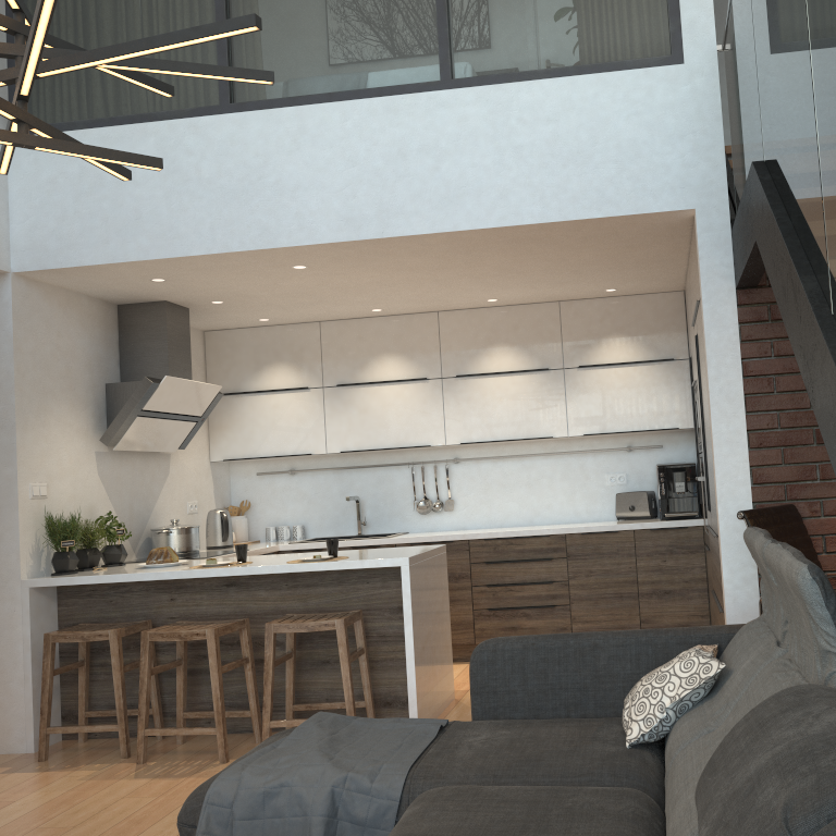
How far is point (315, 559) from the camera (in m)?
4.77
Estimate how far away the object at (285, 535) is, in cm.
708.1
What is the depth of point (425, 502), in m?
6.98
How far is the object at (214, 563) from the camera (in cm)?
487.1
